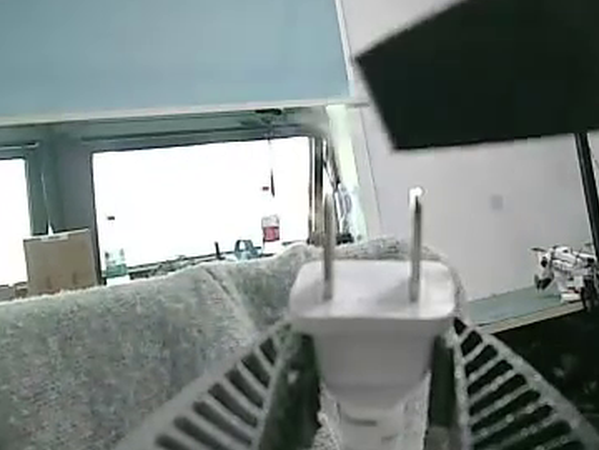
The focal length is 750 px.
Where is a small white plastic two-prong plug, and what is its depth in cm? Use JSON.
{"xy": [375, 315], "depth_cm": 11.7}
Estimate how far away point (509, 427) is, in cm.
9.9
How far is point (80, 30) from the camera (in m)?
1.628
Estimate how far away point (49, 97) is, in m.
1.579
